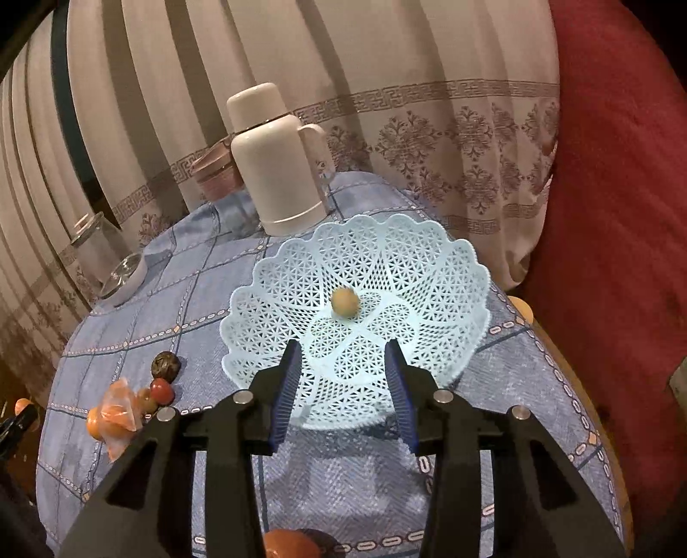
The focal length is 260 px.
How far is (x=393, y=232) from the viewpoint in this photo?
265mm

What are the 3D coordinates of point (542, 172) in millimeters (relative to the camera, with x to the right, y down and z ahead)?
(676, -361, 633)

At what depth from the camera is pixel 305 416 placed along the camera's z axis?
0.146 m

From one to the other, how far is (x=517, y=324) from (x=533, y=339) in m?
0.021

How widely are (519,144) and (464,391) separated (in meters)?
0.765

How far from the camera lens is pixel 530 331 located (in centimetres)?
18.6

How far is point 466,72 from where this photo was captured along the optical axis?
437mm

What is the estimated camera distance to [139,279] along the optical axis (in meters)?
0.467

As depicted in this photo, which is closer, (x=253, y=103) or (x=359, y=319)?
(x=359, y=319)

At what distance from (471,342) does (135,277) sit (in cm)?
61.6

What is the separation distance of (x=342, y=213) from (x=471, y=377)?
32.0 cm

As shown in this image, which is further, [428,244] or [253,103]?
[253,103]

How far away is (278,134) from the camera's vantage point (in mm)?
330

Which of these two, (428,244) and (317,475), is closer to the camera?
(317,475)

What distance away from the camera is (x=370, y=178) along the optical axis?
0.522 m

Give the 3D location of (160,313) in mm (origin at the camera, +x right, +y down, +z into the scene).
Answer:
(-284, 51, 347)

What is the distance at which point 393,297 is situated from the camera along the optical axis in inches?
10.00
